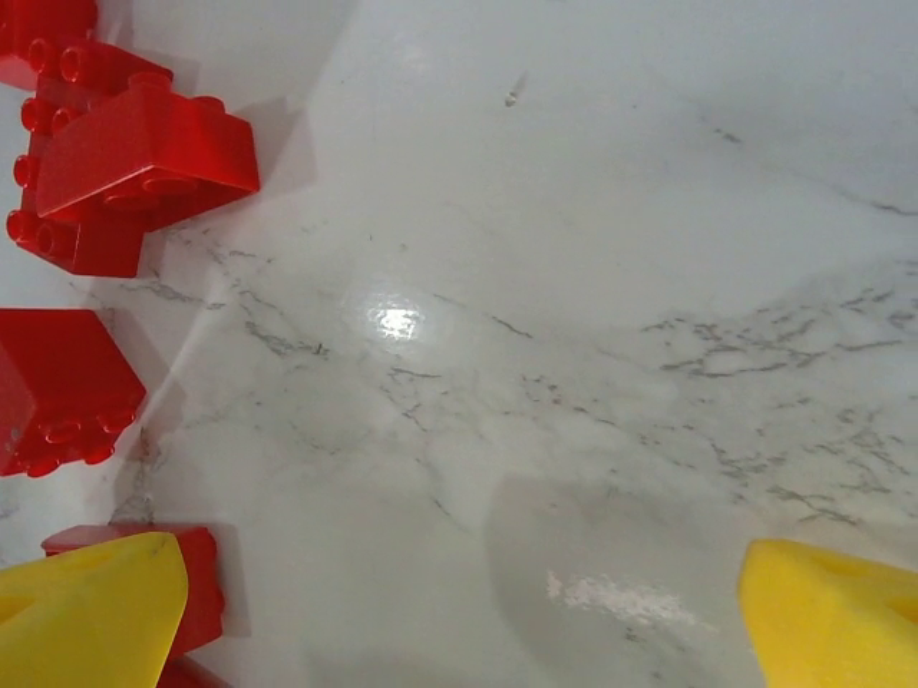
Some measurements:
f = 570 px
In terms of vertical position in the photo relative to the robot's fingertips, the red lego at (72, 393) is further up.
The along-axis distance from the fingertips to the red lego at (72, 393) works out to 7 cm.
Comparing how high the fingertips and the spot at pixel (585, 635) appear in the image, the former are higher.
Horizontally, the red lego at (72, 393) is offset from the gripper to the left.
